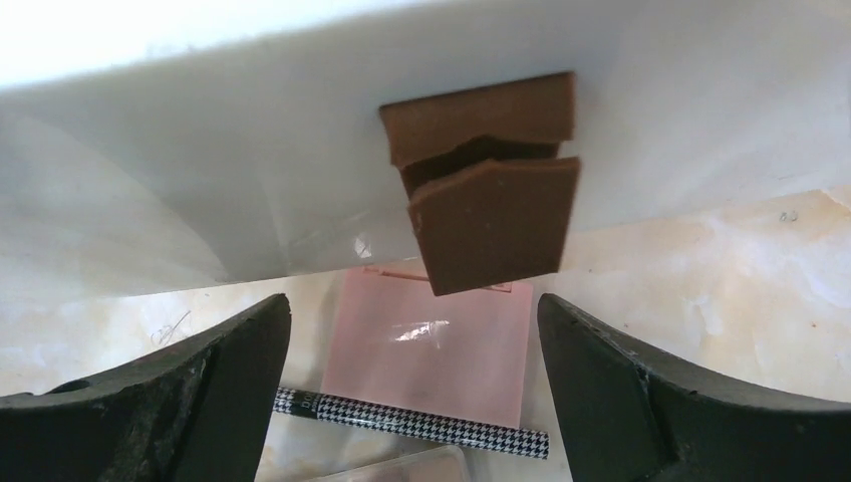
I want to know the distance between the gripper fingertips and the houndstooth pencil. [centimeters] Digits only. -> 4.8
I want to know the distance between the gripper fingertips and the pink compact. [centimeters] Digits only. -> 3.0
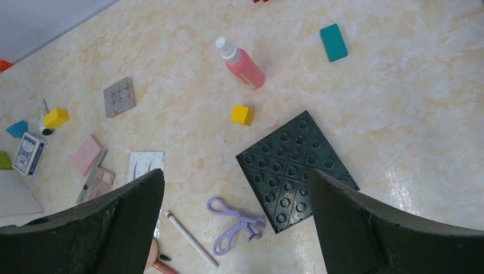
I want to know the distance between the gripper fingertips and the purple curler. [centimeters] Digits only. -> 23.0
I want to know the distance between the gripper fingertips and the pink bottle. [centimeters] Digits only. -> 21.4
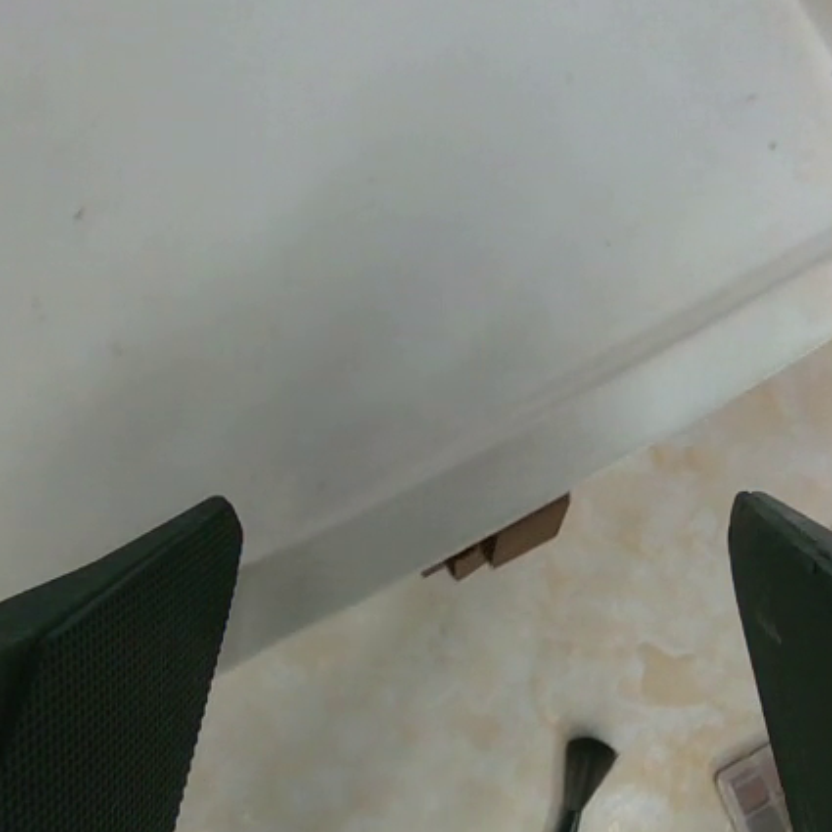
I want to know the distance between the gripper fingertips and the white tray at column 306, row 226. [centimeters] Digits only. -> 7.5
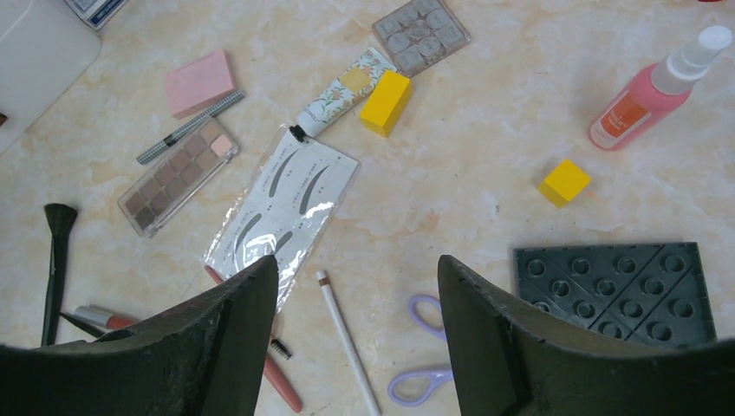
I want to know the distance between the gripper fingertips and the yellow block at column 387, row 103. [centimeters] Digits only. -> 21.0
